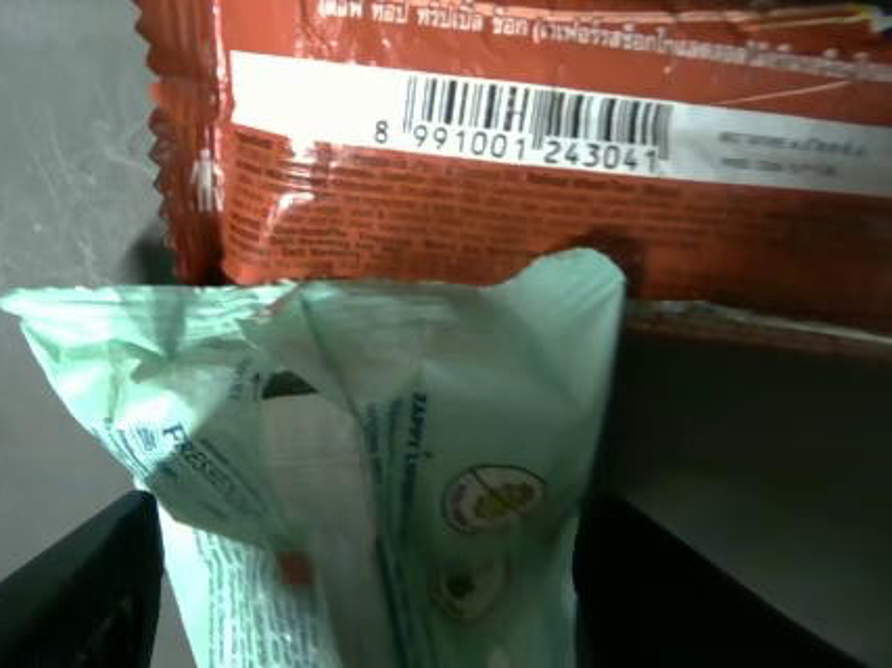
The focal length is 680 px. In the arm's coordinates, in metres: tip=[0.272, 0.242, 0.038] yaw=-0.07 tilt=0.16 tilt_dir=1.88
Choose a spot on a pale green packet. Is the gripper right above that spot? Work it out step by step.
Pale green packet: at (408, 472)
Where the gripper would land: (358, 533)
Offset right in the picture: about 0.007 m
Offset up in the picture: about 0.019 m
Picture right, in the arm's axes = (cos(yaw), sin(yaw)) = (cos(-0.07), sin(-0.07)) = (0.998, -0.070)
Picture up, in the arm's axes = (-sin(yaw), cos(yaw)) = (0.070, 0.998)
Move = offset right * picture right + offset up * picture up = 0.007 * (0.998, -0.070) + 0.019 * (0.070, 0.998) = (0.008, 0.018) m
Target = tip + move = (0.272, 0.242) + (0.008, 0.018) = (0.280, 0.260) m
Length of the move = sqrt(0.008^2 + 0.018^2) = 0.01970 m
Lined up (within 0.02 m)? 0.01970 < 0.02, so yes
